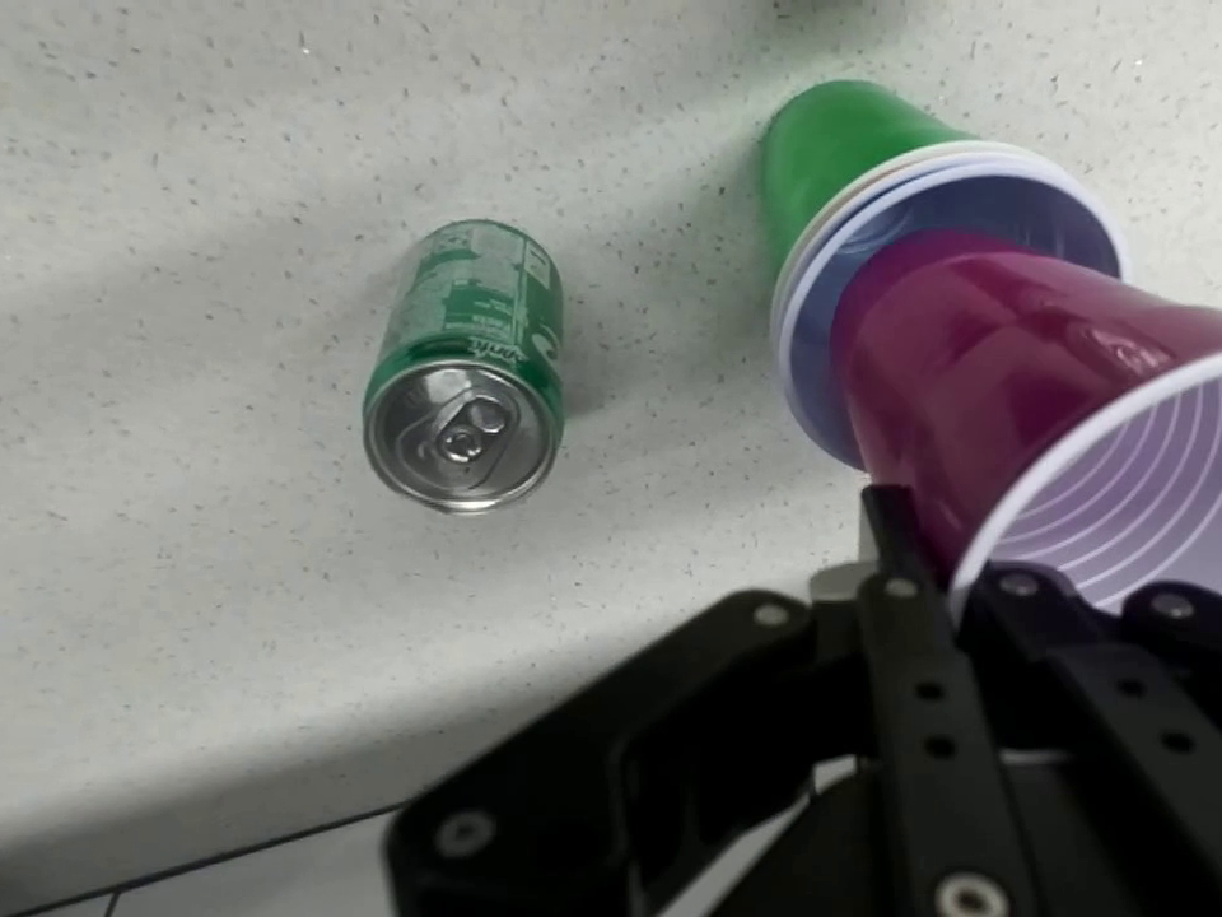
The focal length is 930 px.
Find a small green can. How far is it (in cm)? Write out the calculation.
Pixel: (461, 403)
Endpoints: (374, 366), (556, 366)
Size in the image = 556 - 374 = 182 px
True size ≈ 5.1 cm
Distance = focal length × true size / size in the image = 930 × 5.1 / 182 = 26.1 cm
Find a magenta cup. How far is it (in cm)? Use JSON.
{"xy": [1083, 431], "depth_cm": 12.6}
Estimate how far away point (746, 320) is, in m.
0.380
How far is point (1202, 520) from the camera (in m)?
0.195
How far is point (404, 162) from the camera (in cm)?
32.4
